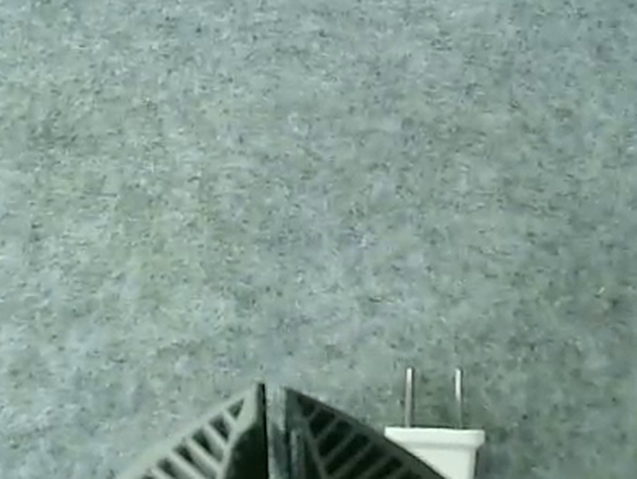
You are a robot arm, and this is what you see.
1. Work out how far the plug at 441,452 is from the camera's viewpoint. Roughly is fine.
About 7 in.
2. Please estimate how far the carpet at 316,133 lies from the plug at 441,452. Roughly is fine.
The distance is about 4 in.
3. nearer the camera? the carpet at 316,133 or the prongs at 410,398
The prongs.
